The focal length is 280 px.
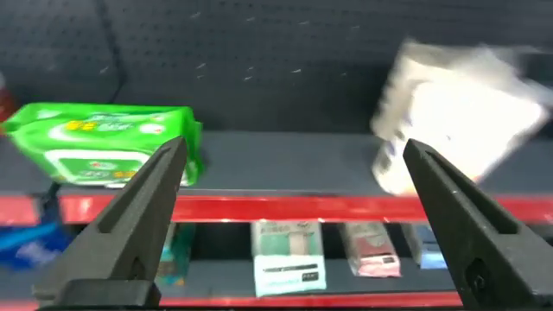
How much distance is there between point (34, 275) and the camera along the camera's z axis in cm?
64.9

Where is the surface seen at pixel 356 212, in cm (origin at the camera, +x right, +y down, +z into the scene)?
(12.0, 8.1, 42.3)

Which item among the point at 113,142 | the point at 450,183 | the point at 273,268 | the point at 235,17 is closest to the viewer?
the point at 450,183

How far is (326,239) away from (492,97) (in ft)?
1.891

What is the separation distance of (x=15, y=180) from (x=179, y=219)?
21.4cm

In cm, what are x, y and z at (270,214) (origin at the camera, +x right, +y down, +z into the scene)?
(-0.7, 8.1, 41.1)

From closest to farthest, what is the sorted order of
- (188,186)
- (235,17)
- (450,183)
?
(450,183) → (188,186) → (235,17)

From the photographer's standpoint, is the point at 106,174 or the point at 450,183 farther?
the point at 106,174

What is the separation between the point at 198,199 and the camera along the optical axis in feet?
1.280

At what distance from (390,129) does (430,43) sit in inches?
8.76

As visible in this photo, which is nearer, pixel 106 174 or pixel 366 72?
pixel 106 174

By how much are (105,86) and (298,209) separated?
44.5cm

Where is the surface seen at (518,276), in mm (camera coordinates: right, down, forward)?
(57, 28, 67)

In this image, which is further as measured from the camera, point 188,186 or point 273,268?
point 273,268

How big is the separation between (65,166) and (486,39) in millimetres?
751

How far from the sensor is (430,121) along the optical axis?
1.076ft

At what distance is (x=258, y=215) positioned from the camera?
0.409 m

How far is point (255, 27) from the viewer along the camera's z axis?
0.532 m

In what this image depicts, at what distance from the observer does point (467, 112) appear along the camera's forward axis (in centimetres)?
31.5

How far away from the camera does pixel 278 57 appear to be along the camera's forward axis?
56.6cm

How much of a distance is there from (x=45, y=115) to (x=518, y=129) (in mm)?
555

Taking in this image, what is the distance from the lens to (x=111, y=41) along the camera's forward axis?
523mm

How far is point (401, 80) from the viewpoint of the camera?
17.45 inches
